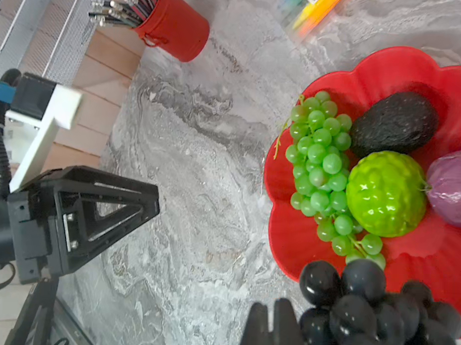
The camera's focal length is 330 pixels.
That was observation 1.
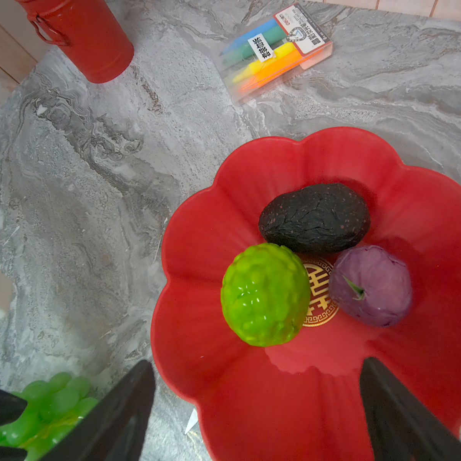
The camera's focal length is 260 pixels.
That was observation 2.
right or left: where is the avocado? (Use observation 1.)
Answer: Right
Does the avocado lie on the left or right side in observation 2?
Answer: Right
